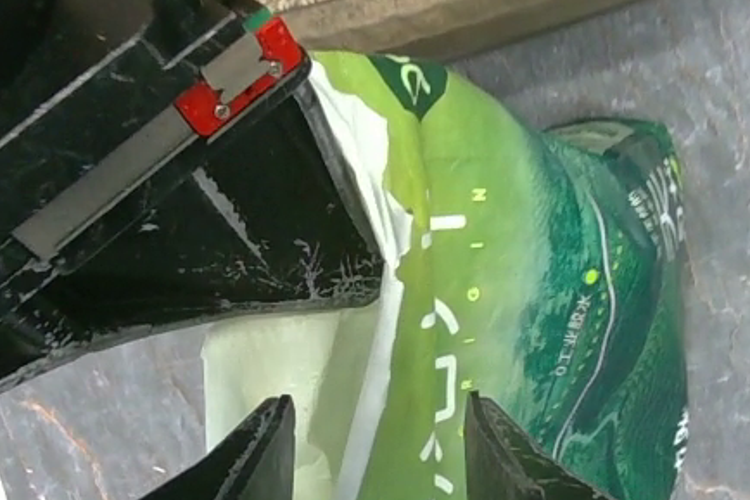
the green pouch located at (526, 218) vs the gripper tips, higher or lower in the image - higher
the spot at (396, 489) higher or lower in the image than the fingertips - lower
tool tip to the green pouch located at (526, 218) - 8cm
